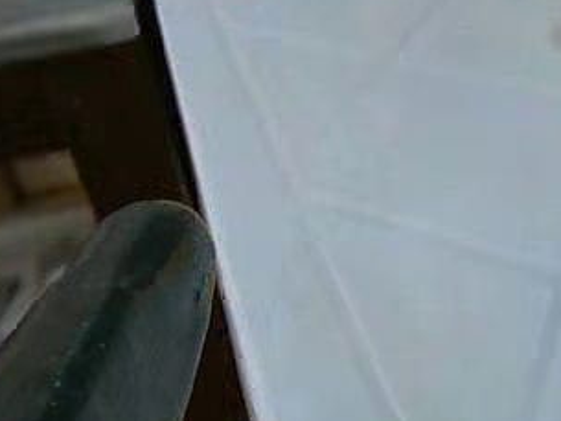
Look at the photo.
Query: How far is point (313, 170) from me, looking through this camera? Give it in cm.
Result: 27.6 cm
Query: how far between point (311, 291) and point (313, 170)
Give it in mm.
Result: 67 mm
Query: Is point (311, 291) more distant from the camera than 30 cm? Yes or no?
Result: no
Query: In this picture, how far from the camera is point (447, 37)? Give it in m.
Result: 0.356 m
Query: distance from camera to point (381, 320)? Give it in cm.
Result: 20.7 cm
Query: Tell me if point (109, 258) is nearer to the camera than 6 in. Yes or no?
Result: yes
